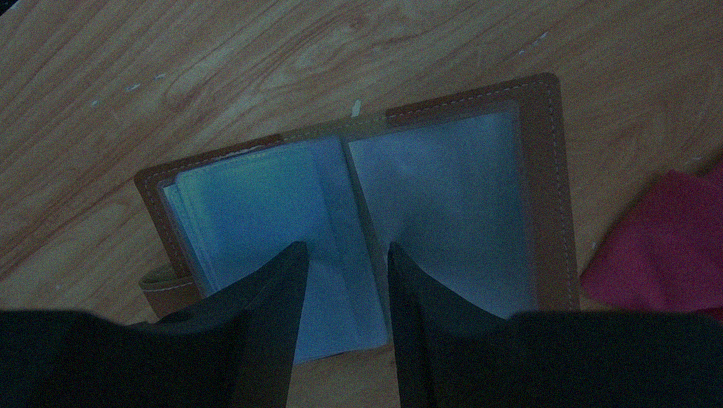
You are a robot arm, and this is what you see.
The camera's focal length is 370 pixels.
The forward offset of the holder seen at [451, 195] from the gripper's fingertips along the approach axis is 1.3 centimeters.
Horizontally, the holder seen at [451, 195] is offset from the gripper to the right.
